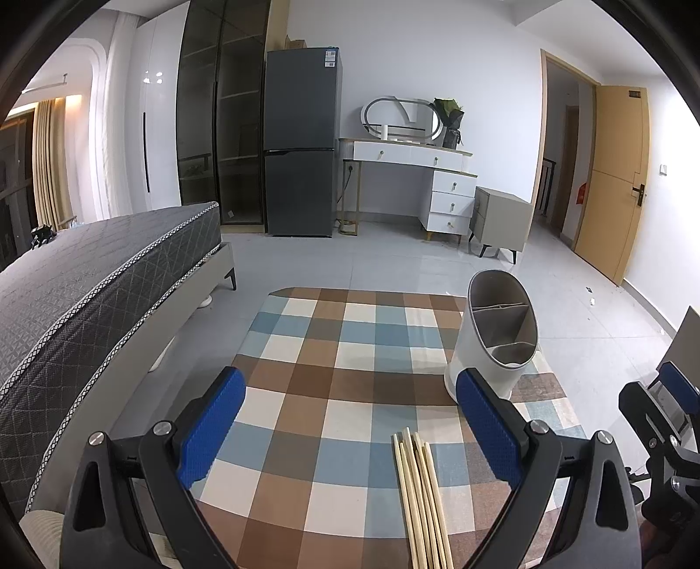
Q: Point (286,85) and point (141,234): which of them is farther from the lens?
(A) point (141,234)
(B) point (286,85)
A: B
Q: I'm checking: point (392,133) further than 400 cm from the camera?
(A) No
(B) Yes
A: A
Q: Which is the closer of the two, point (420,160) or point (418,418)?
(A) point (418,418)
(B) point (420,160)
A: A
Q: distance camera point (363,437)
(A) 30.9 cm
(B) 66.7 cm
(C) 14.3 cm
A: A
